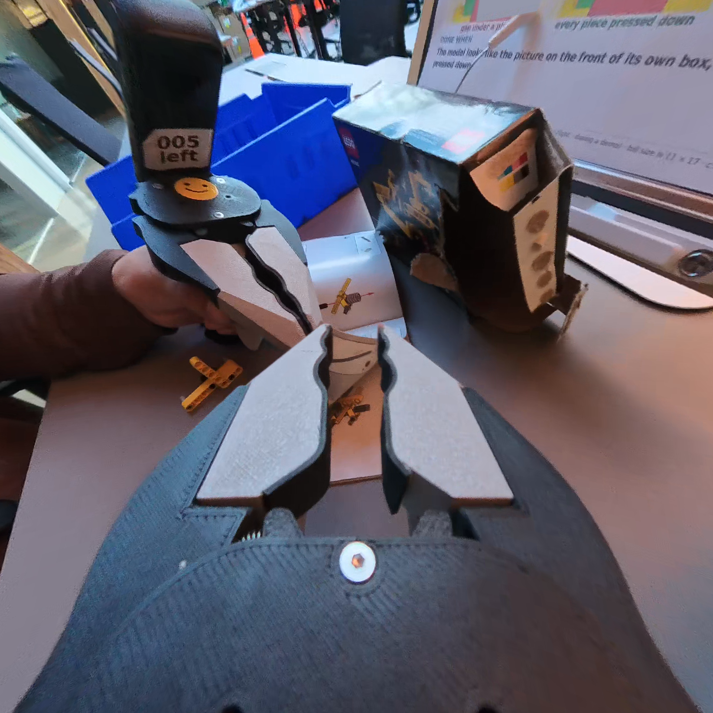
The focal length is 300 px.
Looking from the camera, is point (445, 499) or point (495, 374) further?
point (495, 374)

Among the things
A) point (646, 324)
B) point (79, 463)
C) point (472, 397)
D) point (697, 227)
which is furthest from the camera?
point (79, 463)

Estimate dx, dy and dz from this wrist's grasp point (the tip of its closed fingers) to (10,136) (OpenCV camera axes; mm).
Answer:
(-3927, -2485, 3240)

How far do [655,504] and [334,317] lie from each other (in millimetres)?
219

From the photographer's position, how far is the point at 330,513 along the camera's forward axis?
0.178m

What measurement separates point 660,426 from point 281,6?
20.314ft

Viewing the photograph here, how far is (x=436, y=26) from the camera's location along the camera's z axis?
0.230 metres

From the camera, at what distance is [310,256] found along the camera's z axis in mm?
279

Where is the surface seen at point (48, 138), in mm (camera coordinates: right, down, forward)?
(-4269, -3018, 4146)

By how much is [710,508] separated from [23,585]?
15.76 inches

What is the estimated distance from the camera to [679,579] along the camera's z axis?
0.127 m

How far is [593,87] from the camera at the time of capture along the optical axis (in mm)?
160

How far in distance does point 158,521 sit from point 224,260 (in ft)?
0.488

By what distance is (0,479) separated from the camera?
28.4 cm

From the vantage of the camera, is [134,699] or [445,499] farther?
[445,499]

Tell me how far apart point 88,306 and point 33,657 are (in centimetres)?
23.6

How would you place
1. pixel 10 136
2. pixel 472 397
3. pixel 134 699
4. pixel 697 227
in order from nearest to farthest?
pixel 134 699 → pixel 472 397 → pixel 697 227 → pixel 10 136

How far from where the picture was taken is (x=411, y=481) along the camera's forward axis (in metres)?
0.068

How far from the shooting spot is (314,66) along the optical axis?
997 mm

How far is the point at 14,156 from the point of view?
3.303 metres

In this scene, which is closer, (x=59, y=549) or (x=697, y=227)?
(x=697, y=227)

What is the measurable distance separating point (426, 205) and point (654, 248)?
0.115 meters

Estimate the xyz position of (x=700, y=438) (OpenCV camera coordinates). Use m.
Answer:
(0.176, 0.042, 0.153)

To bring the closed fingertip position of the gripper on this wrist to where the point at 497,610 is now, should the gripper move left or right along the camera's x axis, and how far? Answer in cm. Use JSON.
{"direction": "right", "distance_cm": 2.1}

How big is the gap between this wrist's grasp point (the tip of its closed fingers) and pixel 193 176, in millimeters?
162

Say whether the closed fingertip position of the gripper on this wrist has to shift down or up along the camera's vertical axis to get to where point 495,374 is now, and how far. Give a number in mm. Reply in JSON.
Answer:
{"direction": "down", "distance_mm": 26}

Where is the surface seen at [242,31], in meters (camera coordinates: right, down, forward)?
(-1.837, -5.253, 4.828)
